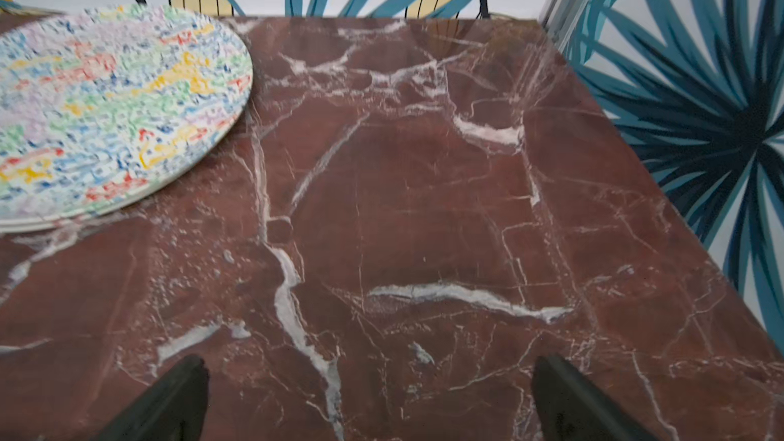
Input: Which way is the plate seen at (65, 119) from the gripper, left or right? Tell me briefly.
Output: The plate seen at (65, 119) is positioned to the gripper's left.
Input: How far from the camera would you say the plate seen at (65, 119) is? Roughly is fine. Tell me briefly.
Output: The plate seen at (65, 119) has a depth from the camera of 11 inches.
